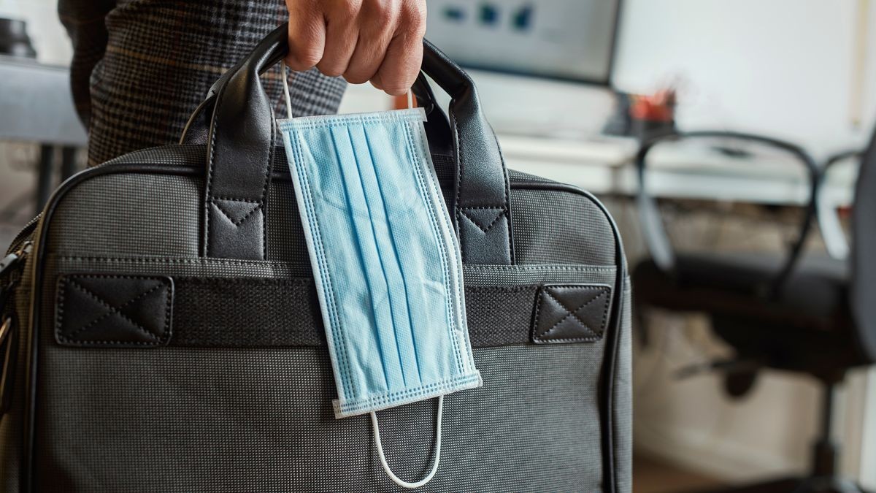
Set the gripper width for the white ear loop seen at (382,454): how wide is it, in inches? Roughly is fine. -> 2 in
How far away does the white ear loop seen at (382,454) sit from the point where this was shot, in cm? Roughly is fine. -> 69 cm
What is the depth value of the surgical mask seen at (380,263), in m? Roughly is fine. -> 0.70 m
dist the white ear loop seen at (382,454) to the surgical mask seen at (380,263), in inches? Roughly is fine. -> 4 in
